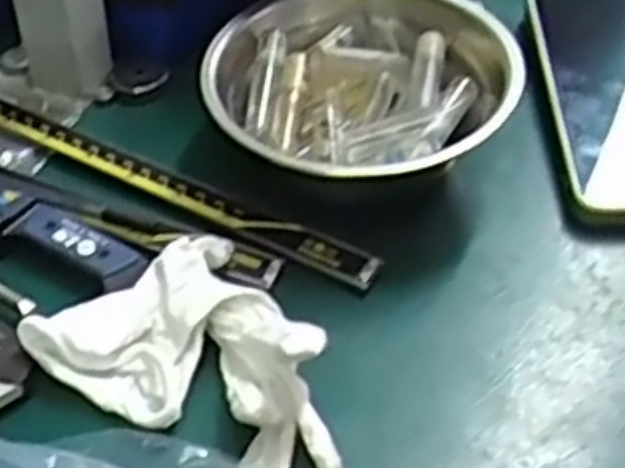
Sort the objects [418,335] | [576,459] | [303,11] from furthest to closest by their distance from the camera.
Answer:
[303,11], [418,335], [576,459]

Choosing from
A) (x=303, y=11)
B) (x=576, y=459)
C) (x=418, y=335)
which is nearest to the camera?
(x=576, y=459)

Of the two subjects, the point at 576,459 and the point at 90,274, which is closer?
the point at 576,459

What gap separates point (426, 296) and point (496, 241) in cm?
4.1

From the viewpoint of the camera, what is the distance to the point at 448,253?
0.444 m

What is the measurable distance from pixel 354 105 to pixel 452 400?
0.449ft

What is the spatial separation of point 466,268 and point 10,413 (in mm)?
192

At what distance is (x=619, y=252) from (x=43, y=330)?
23.3cm

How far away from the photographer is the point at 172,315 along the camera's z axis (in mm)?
388

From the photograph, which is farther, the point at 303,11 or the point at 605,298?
the point at 303,11

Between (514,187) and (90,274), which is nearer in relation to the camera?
(90,274)

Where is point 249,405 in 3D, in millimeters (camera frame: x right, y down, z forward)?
(-21, 59, 356)

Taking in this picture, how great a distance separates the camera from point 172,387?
1.229 feet

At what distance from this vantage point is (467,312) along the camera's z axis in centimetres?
42.5

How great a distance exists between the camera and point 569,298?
429 mm

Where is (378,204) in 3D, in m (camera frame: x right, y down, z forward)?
(0.027, -0.012, 0.451)

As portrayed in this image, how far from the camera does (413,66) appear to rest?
1.564 ft

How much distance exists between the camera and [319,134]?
448 mm

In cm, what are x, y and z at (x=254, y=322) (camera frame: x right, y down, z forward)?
(-2.2, 3.3, 39.1)

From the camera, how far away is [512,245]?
0.448 metres

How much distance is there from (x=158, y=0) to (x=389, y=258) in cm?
17.5

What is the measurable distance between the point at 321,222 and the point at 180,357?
3.91 inches

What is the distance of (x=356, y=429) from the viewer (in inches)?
15.07
